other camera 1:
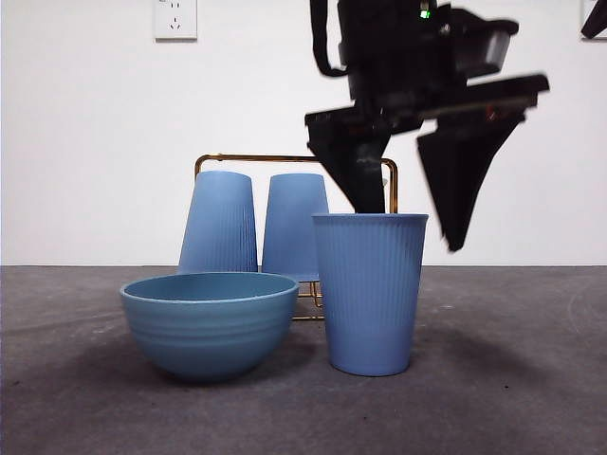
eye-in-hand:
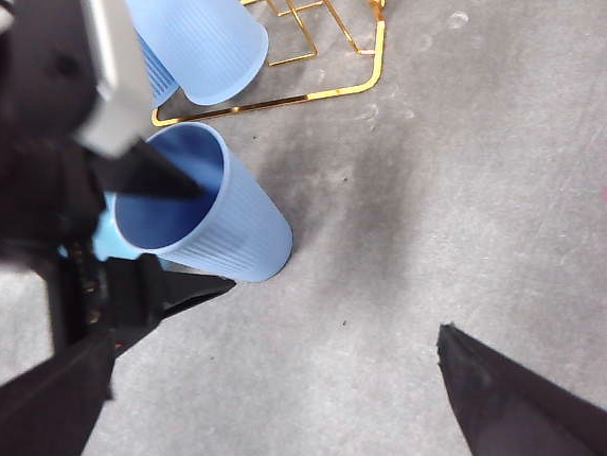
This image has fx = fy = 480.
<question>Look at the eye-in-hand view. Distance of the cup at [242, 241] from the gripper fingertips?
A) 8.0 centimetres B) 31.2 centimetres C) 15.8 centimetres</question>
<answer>C) 15.8 centimetres</answer>
